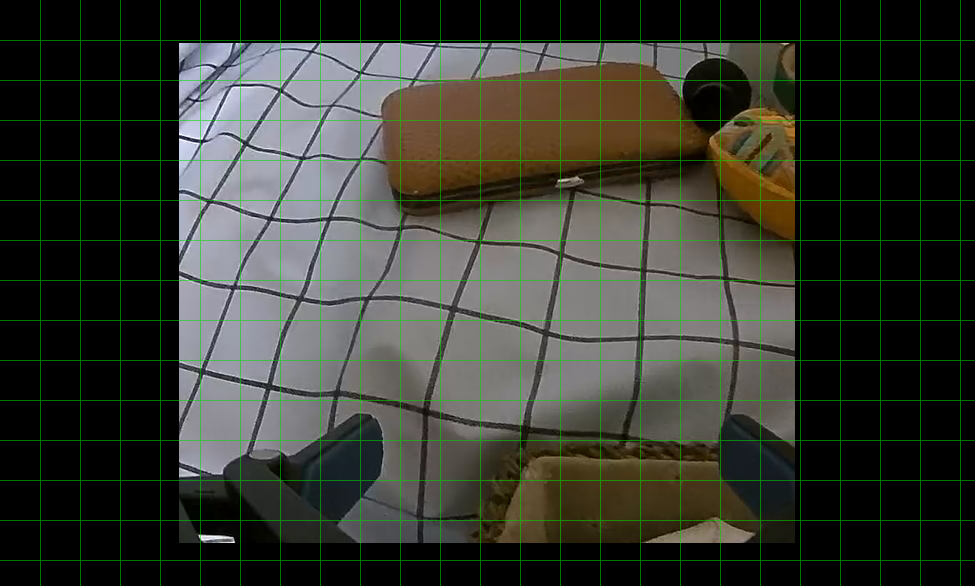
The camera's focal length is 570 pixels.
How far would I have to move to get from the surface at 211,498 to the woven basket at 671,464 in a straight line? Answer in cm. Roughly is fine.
14 cm
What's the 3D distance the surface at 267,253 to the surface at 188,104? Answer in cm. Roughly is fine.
14 cm
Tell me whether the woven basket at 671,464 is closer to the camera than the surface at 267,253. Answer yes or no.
yes
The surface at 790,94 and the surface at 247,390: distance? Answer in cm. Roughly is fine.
26 cm
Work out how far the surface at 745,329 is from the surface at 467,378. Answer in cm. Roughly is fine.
10 cm
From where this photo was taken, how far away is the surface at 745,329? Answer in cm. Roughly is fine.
20 cm
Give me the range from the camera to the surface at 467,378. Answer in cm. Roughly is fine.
19 cm
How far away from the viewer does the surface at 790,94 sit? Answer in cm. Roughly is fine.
22 cm
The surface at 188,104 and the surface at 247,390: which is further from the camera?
the surface at 188,104
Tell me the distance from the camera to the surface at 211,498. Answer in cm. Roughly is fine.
8 cm
